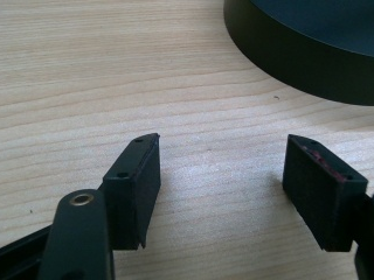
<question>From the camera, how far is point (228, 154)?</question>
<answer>0.11 m.</answer>
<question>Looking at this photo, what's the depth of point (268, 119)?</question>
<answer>0.12 m.</answer>
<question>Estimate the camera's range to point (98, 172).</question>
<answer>0.11 m.</answer>
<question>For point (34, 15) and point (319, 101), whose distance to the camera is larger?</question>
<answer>Point (34, 15).</answer>
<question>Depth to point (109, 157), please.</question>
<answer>0.12 m.</answer>
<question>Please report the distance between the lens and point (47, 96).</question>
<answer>0.13 m.</answer>
